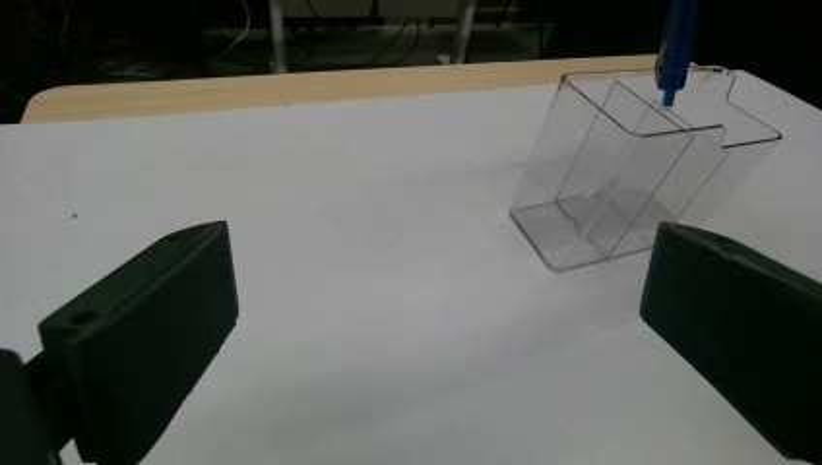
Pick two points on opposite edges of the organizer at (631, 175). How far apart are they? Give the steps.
Actual span ≈ 16.4 cm
Edges: (522, 231), (731, 74)
Apparent span = √((731 - 522)² + (231 - 74)²) = 261 px
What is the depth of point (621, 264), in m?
0.277
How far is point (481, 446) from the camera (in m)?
0.188
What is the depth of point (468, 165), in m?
0.333
